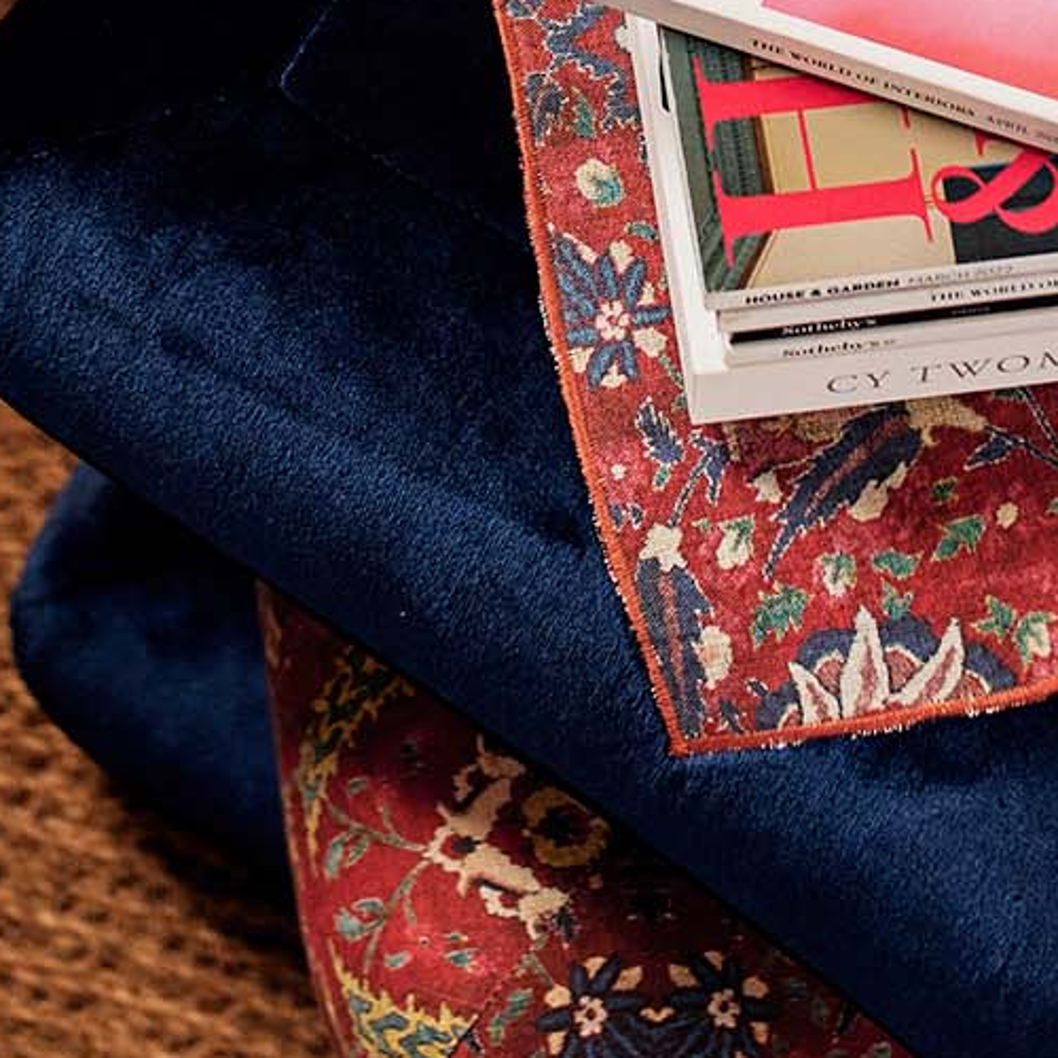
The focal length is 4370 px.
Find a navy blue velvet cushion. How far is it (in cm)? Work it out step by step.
Location: (155, 665)
Edges: (58, 496), (271, 877)
Size in pixels = √((271 - 58)² + (877 - 496)²) = 436 px
True size ≈ 13.0 cm
Depth = focal length × true size / size in pixels = 4370 × 13.0 / 436 = 130.3 cm
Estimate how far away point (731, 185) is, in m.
0.954
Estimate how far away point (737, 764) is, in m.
0.998
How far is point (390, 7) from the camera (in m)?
1.060
